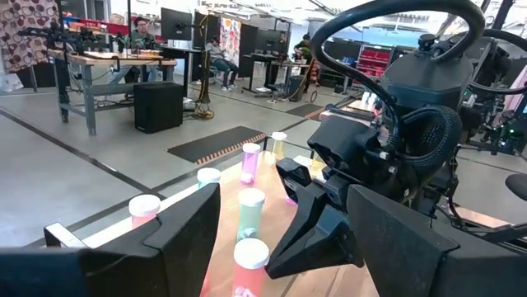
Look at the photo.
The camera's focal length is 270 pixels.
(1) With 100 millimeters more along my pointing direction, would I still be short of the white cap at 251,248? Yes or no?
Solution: No
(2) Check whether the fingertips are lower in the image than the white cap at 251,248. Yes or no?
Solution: No.
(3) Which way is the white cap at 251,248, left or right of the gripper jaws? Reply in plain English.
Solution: Looks like left.
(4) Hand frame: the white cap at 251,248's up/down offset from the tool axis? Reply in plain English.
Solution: That's 84 millimeters down, gripper frame.
